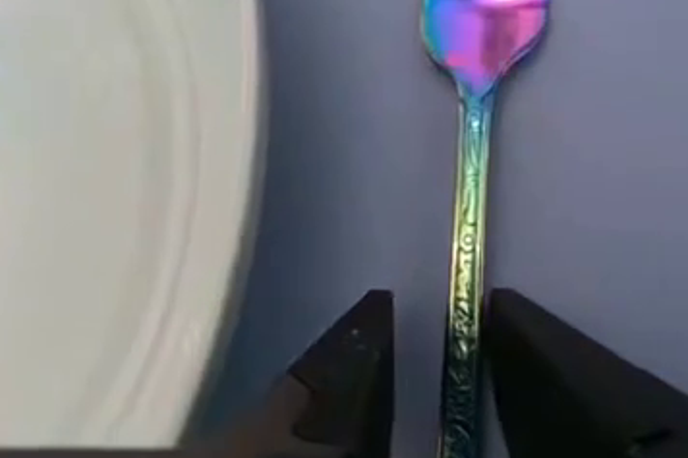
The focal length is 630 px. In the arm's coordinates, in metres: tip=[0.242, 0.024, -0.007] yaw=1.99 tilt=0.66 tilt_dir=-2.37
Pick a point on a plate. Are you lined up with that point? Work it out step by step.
Plate: pixel (12, 93)
Spot straight below the gripper: (442, 327)
Gap right in the image ~ -0.107 m
Gap up in the image ~ 0.060 m
Image right, in the arm's axes = (cos(yaw), sin(yaw)) = (cos(1.99), sin(1.99)) = (-0.407, 0.913)
Image up, in the arm's axes = (-sin(yaw), cos(yaw)) = (-0.913, -0.407)
Move = gap right * image right + gap up * image up = -0.107 * (-0.407, 0.913) + 0.060 * (-0.913, -0.407) = (-0.011, -0.122) m
New position = tip + move = (0.242, 0.024) + (-0.011, -0.122) = (0.231, -0.098) m
Length of the move = sqrt((-0.011)**2 + (-0.122)**2) = 0.122 m
Lined up (within 0.02 m)? 0.122 >= 0.02, so no
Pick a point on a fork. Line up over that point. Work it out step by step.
Fork: pixel (484, 12)
Spot straight below the gripper: (442, 327)
Gap right in the image ~ 0.010 m
Gap up in the image ~ 0.058 m
Image right, in the arm's axes = (cos(yaw), sin(yaw)) = (cos(1.99), sin(1.99)) = (-0.407, 0.913)
Image up, in the arm's axes = (-sin(yaw), cos(yaw)) = (-0.913, -0.407)
Move = gap right * image right + gap up * image up = 0.010 * (-0.407, 0.913) + 0.058 * (-0.913, -0.407) = (-0.057, -0.014) m
New position = tip + move = (0.242, 0.024) + (-0.057, -0.014) = (0.185, 0.010) m
Length of the move = sqrt((-0.057)**2 + (-0.014)**2) = 0.059 m
Lined up before moving (within 0.02 m)? 0.059 >= 0.02, so no
